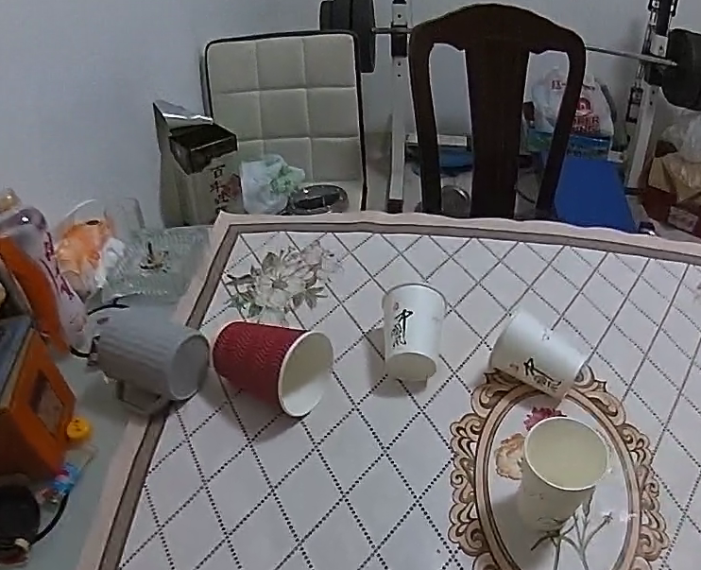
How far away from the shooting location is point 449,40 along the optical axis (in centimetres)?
125.5

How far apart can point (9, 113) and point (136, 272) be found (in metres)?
0.316

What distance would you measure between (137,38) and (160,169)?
31.5cm

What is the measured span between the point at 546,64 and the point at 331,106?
3.705 ft

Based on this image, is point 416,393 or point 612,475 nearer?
point 612,475

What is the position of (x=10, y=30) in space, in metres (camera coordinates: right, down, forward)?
(-0.472, -0.404, 0.684)

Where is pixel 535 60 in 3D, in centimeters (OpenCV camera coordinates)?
(72.4, -93.3, 213.8)

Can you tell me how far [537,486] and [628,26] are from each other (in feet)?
7.698

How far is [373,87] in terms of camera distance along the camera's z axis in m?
2.331

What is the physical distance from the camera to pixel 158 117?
121.6cm

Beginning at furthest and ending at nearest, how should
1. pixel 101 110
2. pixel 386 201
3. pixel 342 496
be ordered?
1. pixel 386 201
2. pixel 101 110
3. pixel 342 496

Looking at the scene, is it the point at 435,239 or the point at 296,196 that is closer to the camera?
the point at 435,239

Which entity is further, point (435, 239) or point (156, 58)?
point (156, 58)

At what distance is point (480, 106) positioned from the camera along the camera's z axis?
4.356ft

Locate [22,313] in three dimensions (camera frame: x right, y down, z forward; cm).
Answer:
(-40.5, 1.5, 64.1)

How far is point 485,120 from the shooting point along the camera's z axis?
1.342 m

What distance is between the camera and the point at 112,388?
0.630 metres

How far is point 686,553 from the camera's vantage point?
1.419 ft

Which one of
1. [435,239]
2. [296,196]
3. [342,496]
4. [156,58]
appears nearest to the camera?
[342,496]

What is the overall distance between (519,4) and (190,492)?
2.264 metres

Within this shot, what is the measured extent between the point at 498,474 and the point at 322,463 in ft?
0.555

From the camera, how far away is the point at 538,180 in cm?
202.0

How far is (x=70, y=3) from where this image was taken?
0.823 metres
